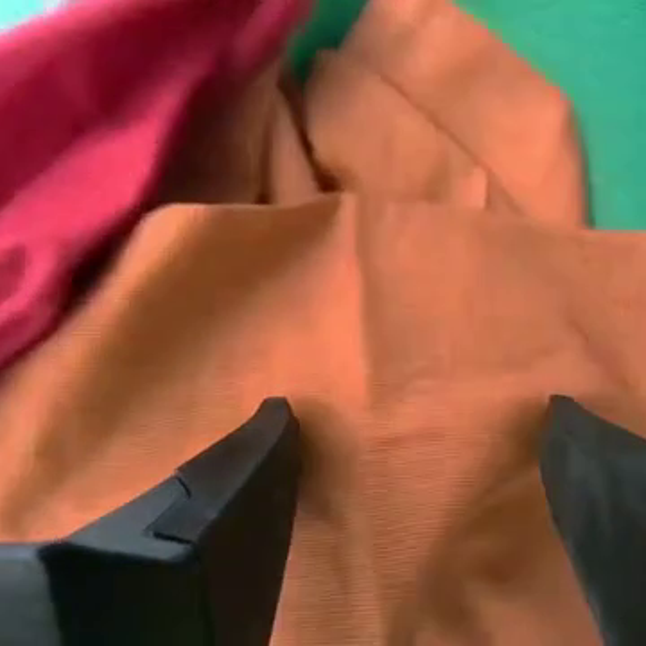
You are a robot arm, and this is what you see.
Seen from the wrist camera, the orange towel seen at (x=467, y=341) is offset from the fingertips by 0.01 m right.
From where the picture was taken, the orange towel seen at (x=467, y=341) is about 0.12 m away.
